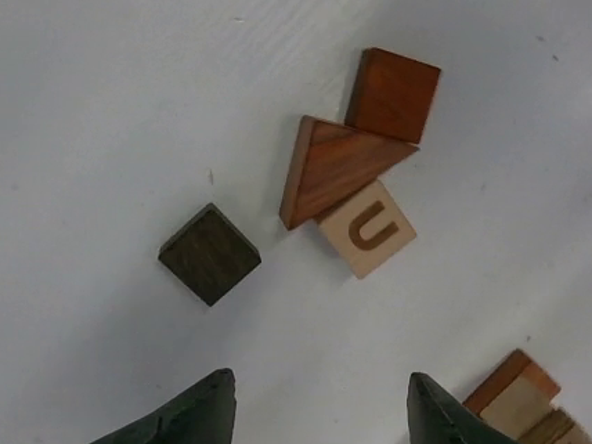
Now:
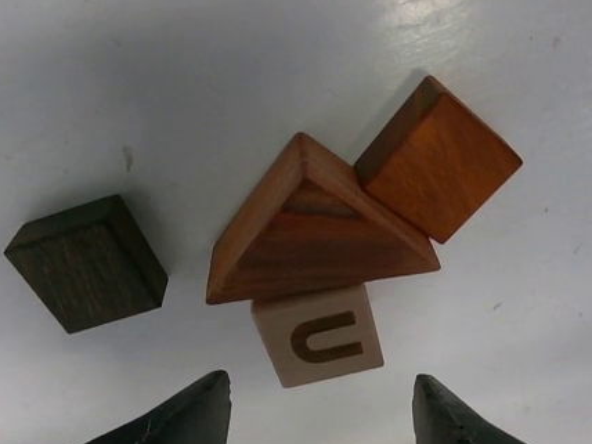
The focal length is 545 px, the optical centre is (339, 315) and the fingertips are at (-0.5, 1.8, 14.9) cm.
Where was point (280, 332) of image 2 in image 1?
[341, 234]
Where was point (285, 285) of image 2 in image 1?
[330, 197]
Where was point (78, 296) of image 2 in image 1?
[209, 274]
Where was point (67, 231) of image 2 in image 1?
[191, 227]
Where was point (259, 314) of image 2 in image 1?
[322, 225]
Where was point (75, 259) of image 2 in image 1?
[201, 246]
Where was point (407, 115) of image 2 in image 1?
[360, 73]
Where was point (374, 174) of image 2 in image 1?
[356, 115]
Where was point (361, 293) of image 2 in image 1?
[379, 185]
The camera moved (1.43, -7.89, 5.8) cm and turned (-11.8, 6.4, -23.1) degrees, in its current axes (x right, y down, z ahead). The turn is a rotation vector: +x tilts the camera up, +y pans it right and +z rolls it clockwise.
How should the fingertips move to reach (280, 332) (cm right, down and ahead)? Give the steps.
Match in image 1: (341, 234)
Lens distortion: small
Corrected for the turn = (341, 234) rotated by (11.8, -6.4, 23.1) degrees = (337, 112)
Shift in y = 112 − 332 = -220 px
Pixels from centre = 112 − 315 = -203 px
Depth = (focal length × move down − pixels from centre × move ahead) / shift = (545 × (-7.89) − (-203) × 5.8) / (-220) = (-4300.05 − (-1177.4)) / (-220) = -3122.65 / (-220) = 14.2 cm
Right of the camera = (x − centre x) × depth / focal length = (280 − 339) × 14.2 / 545 = -1.5 cm
Down from the camera = (y − centre y) × depth / focal length = (332 − 315) × 14.2 / 545 = 0.4 cm
Offset = (right, down, depth) − fingertips = (-1.5, 0.4, 14.2) − (-0.5, 1.8, 14.9) = (-1.0, -1.4, -0.7) cm
Between the fingers? maybe
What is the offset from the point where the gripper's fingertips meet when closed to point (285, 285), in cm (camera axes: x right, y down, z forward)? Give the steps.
Match in image 1: (330, 197)
Lens distortion: small
Corrected for the turn = (330, 197) rotated by (11.8, -6.4, 23.1) degrees = (342, 69)
Shift in y = 69 − 285 = -216 px
Pixels from centre = 69 − 315 = -246 px
Depth = (focal length × move down − pixels from centre × move ahead) / shift = (545 × (-7.89) − (-246) × 5.8) / (-216) = (-4300.05 − (-1426.8)) / (-216) = -2873.25 / (-216) = 13.3 cm
Right of the camera = (x − centre x) × depth / focal length = (285 − 339) × 13.3 / 545 = -1.3 cm
Down from the camera = (y − centre y) × depth / focal length = (285 − 315) × 13.3 / 545 = -0.7 cm
Offset = (right, down, depth) − fingertips = (-1.3, -0.7, 13.3) − (-0.5, 1.8, 14.9) = (-0.8, -2.5, -1.6) cm
Between the fingers? no
